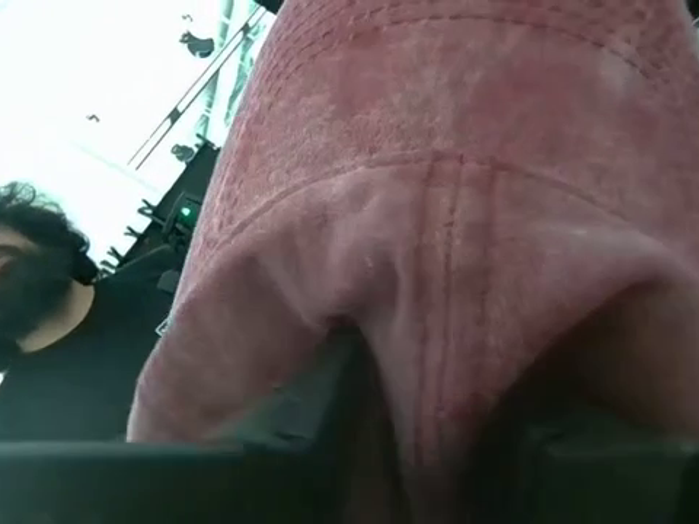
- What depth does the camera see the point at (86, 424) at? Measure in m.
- ~0.605 m.
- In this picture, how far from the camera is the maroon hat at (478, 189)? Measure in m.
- ~0.076 m.
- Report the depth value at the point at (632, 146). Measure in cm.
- ~8.5 cm.
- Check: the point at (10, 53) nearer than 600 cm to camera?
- Yes.
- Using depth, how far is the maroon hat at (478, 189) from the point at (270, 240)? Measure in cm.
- ~3.7 cm.
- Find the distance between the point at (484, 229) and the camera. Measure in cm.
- ~7.3 cm.
